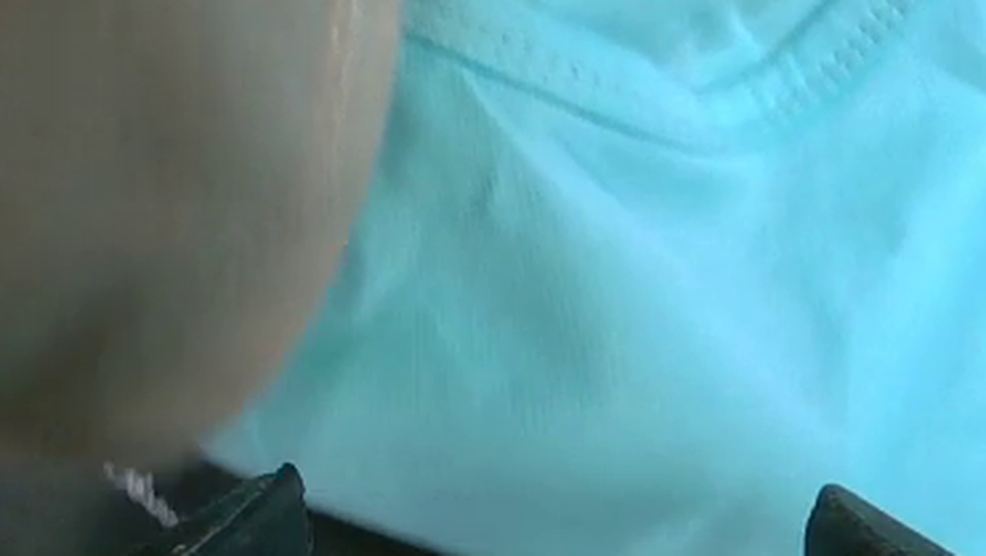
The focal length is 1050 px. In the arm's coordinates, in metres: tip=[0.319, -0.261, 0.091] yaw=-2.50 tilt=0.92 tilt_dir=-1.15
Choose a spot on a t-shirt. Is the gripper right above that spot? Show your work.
T-shirt: at (857, 134)
Where the gripper would land: (502, 491)
Gap right in the image ~ 0.067 m
Gap up in the image ~ 0.066 m
Image right, in the arm's axes = (cos(yaw), sin(yaw)) = (cos(-2.50), sin(-2.50)) = (-0.801, -0.598)
Image up, in the arm's axes = (-sin(yaw), cos(yaw)) = (0.598, -0.801)
Move = gap right * image right + gap up * image up = 0.067 * (-0.801, -0.598) + 0.066 * (0.598, -0.801) = (-0.014, -0.093) m
Goal = tip + move = (0.319, -0.261) + (-0.014, -0.093) = (0.305, -0.354) m
Length of the move = sqrt((-0.014)**2 + (-0.093)**2) = 0.094 m
Lined up (within 0.02 m)? 0.094 >= 0.02, so no
